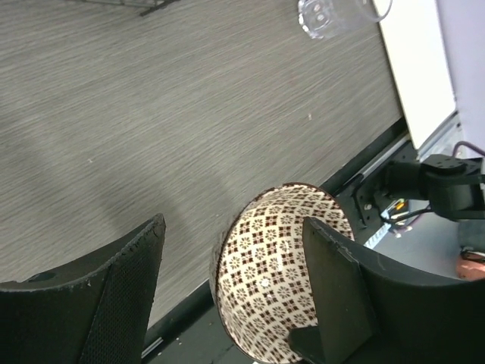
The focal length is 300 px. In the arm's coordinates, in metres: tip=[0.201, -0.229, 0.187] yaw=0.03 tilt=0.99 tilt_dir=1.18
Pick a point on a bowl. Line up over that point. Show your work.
Bowl: at (260, 282)
Where the gripper would land: (144, 200)
Offset right in the picture ≈ 0.059 m
Offset up in the picture ≈ -0.060 m
Picture right, in the arm's axes = (cos(yaw), sin(yaw)) = (cos(0.03), sin(0.03)) = (1.000, 0.030)
Picture up, in the arm's axes = (-sin(yaw), cos(yaw)) = (-0.030, 1.000)
Move = offset right * picture right + offset up * picture up = 0.059 * (1.000, 0.030) + (-0.060) * (-0.030, 1.000) = (0.061, -0.058) m
Target = tip + move = (0.201, -0.229) + (0.061, -0.058) = (0.262, -0.287) m
Length of the move = sqrt(0.061^2 + (-0.058)^2) = 0.084 m
Lined up before moving (within 0.02 m)? 0.084 >= 0.02, so no
